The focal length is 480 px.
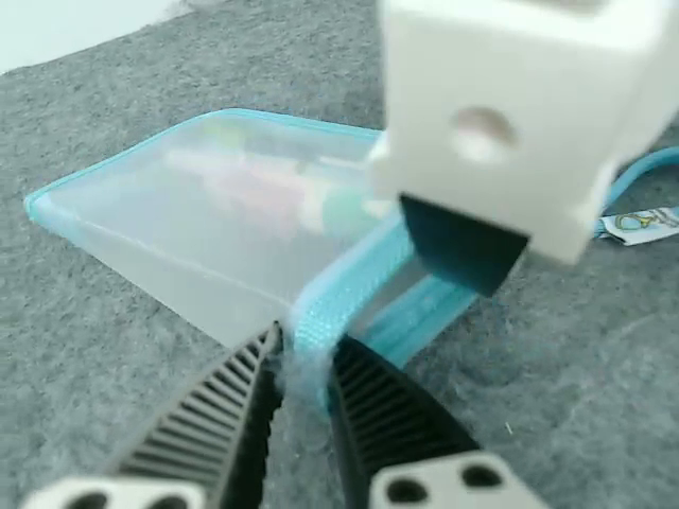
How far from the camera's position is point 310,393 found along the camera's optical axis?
0.111 m

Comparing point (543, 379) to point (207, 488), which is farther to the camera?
point (543, 379)

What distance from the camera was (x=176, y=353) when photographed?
8.10 inches

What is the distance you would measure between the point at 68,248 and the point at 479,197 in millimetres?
233

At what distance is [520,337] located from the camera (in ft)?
0.604

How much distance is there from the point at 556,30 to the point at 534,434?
144mm

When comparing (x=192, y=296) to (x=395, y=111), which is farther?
(x=192, y=296)

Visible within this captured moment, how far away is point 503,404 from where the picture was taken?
173 millimetres

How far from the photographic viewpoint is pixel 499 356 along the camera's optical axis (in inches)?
7.17

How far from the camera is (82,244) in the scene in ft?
0.833

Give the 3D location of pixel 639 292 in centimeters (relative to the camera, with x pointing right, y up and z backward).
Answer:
(11.6, -1.3, -18.6)

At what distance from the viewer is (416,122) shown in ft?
0.261

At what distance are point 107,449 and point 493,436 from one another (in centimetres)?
14.7

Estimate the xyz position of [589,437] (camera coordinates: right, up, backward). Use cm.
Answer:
(8.6, -6.1, -16.3)

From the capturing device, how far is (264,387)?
0.101m

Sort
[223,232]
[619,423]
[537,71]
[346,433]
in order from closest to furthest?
1. [537,71]
2. [346,433]
3. [619,423]
4. [223,232]

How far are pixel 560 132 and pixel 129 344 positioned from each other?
0.197 meters

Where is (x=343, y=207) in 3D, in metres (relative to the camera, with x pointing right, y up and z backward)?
(0.002, 0.023, -0.220)

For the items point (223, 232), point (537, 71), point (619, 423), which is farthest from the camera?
point (223, 232)

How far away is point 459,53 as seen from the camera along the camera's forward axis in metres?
0.069

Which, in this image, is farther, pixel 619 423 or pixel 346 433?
pixel 619 423

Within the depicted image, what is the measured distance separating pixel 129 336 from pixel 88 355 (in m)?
0.019

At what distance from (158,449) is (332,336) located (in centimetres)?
4.4
